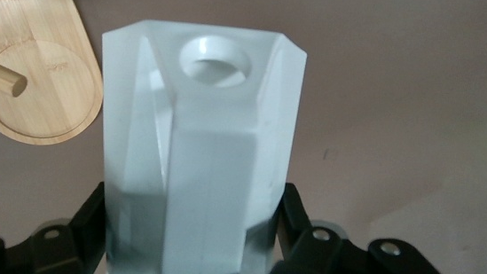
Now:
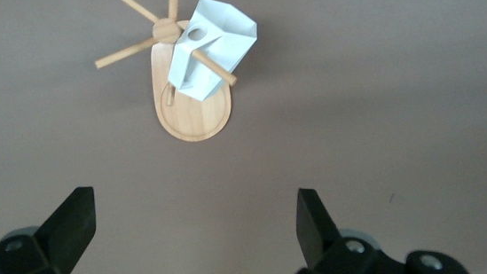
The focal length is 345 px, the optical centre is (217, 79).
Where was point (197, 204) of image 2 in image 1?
hidden
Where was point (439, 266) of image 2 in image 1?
on the gripper
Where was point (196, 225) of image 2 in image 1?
hidden
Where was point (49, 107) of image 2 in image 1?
out of view
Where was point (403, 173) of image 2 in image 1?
[336, 124]
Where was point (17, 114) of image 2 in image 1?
out of view
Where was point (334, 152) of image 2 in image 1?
hidden
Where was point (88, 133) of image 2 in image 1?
out of view
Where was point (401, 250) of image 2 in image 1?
[338, 206]
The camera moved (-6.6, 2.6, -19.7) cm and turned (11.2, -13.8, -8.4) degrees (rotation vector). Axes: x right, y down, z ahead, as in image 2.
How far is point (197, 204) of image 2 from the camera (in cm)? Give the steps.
In image 1: hidden, so can't triangulate
Depth: about 65.2 cm
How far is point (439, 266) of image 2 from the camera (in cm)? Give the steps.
In image 1: it moves with the camera, so can't triangulate
Depth: about 9.3 cm
